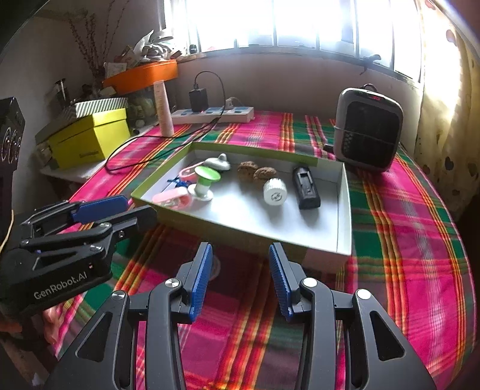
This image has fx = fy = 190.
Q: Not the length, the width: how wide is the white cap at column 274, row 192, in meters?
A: Just about 0.027 meters.
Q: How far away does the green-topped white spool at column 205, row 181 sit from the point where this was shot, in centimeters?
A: I'd say 21.4 centimeters.
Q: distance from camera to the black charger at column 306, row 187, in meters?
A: Estimated at 0.207 meters.
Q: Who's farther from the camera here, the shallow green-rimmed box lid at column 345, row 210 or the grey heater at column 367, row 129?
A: The grey heater lies farther out.
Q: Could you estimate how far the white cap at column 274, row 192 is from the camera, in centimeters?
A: About 20.4 centimeters from the camera.
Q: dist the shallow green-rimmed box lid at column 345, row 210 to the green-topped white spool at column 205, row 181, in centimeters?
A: Roughly 16.0 centimeters.
